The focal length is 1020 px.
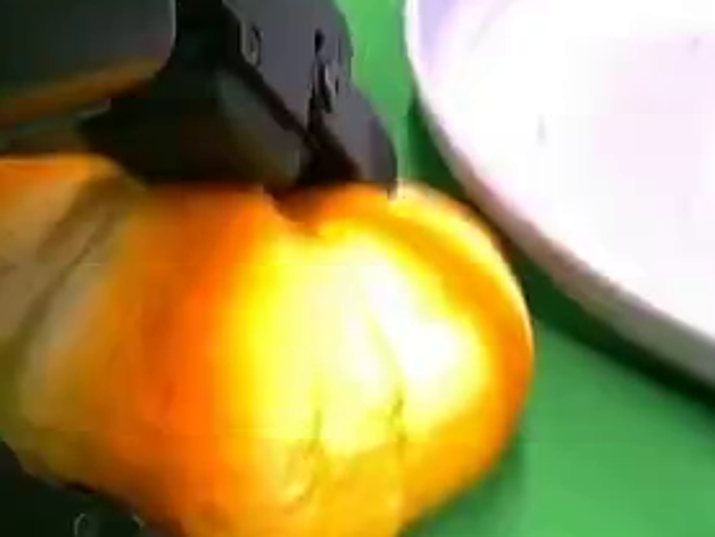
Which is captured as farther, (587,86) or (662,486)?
(587,86)

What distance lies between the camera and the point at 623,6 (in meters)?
0.264

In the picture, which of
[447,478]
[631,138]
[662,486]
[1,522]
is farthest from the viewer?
[631,138]

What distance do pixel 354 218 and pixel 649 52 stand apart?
135mm

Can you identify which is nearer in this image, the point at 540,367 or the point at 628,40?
the point at 540,367

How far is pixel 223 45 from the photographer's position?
11.9 centimetres

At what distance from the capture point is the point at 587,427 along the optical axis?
0.172 m

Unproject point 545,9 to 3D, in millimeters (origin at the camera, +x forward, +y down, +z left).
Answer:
(257, -61, -44)

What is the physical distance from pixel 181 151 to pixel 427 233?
0.038m

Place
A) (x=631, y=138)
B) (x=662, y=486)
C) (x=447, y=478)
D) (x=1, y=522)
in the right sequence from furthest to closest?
(x=631, y=138) → (x=662, y=486) → (x=447, y=478) → (x=1, y=522)

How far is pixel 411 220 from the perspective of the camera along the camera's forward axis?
14.8 centimetres

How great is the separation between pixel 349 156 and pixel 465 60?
96 mm

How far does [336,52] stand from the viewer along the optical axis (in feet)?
0.478

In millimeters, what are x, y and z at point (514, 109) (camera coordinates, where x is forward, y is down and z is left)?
(230, -34, -33)

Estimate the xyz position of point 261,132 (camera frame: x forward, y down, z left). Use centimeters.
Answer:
(12.8, -1.7, 1.2)

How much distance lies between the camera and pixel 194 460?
113 mm

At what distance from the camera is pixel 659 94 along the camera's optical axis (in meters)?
0.241

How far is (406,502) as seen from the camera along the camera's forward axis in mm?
133

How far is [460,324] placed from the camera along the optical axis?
5.53 inches

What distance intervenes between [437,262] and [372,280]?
0.037 feet

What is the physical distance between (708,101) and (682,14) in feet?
0.115

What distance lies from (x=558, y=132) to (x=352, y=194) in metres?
0.092
